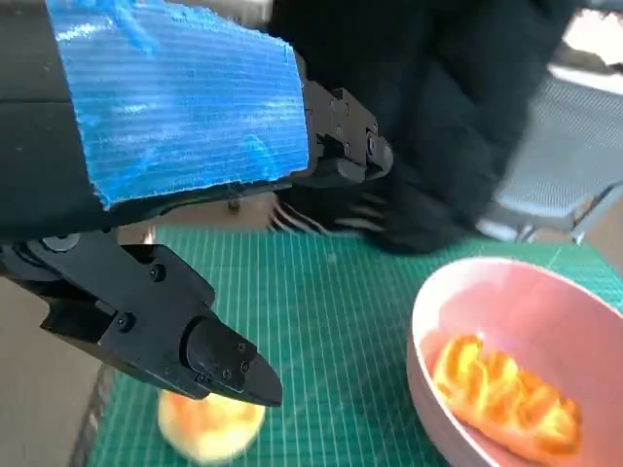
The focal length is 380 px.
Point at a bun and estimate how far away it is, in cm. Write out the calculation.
Location: (209, 428)
Endpoints: (158, 426), (258, 432)
Span in pixels = sqrt((258 - 158)**2 + (432 - 426)**2) = 100 px
Actual span ~ 7.0 cm
Distance = focal length * actual span / span in pixels = 380 * 7.0 / 100 = 26.6 cm
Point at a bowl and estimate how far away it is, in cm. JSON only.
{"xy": [584, 322], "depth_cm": 31.6}
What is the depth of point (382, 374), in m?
0.336
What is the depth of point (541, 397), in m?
0.273
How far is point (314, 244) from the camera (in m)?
0.442
